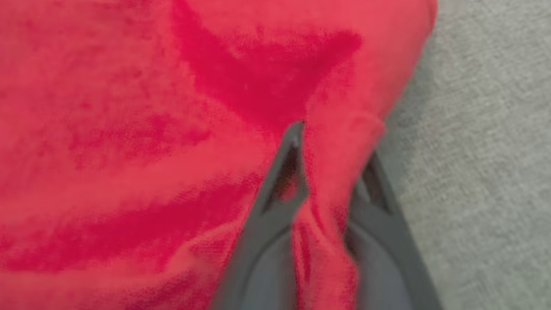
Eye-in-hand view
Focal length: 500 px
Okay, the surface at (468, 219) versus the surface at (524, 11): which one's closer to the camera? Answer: The surface at (468, 219).
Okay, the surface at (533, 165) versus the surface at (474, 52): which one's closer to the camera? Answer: The surface at (533, 165).
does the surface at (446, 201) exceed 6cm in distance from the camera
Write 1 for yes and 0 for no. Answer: 1
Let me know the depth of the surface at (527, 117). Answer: About 13cm.
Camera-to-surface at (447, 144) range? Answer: About 13cm.
